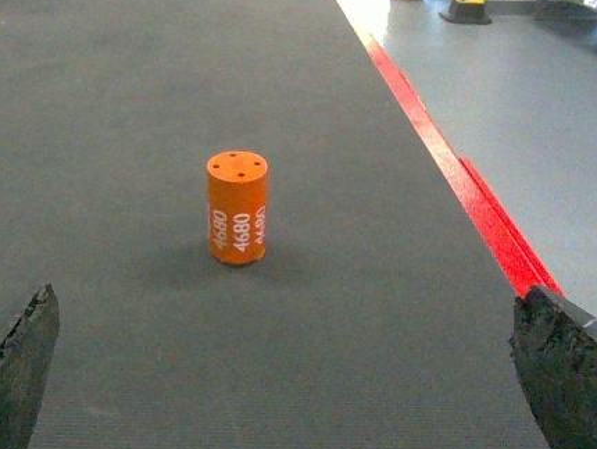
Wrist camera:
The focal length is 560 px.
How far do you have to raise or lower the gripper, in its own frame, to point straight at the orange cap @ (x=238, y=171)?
12.8cm down.
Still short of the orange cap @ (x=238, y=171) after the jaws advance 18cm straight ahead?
Yes.
